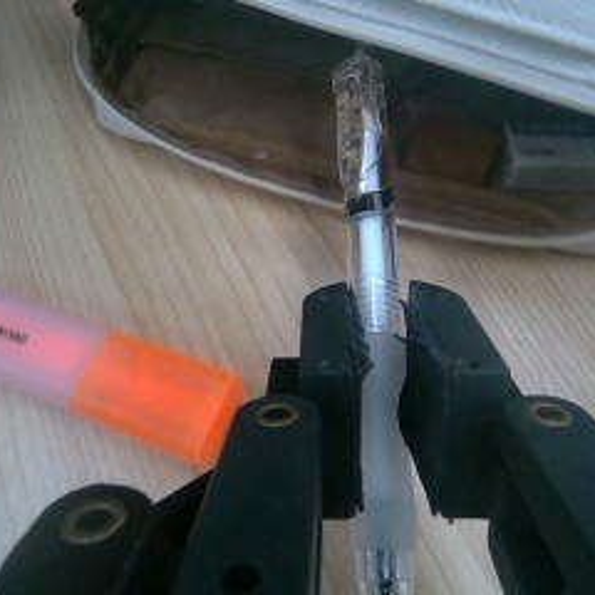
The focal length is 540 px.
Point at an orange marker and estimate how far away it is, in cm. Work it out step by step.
Position in the image: (125, 383)
Edge pixels: (38, 395), (68, 319)
Span in the image = √((68 - 38)² + (395 - 319)²) = 82 px
Physical span ≈ 2.2 cm
Distance from the camera = focal length · physical span / span in the image = 540 · 2.2 / 82 = 14.5 cm
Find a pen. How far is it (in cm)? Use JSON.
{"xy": [385, 524], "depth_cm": 8.6}
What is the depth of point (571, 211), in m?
0.152
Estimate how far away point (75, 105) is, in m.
0.209
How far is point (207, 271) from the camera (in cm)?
17.1
